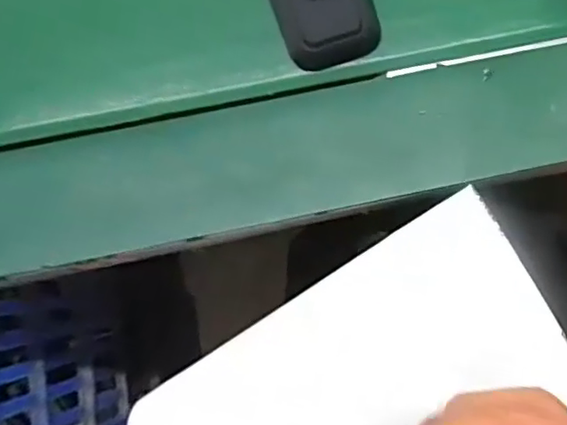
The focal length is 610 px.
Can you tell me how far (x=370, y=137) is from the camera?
0.257m

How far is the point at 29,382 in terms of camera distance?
456 millimetres

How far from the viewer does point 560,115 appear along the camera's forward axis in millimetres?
239

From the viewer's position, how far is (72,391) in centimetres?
50.0

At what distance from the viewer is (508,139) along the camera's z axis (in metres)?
0.240

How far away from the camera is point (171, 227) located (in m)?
0.276

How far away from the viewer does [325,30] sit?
0.800 feet

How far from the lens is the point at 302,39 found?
248 mm

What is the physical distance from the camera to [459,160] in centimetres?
24.4
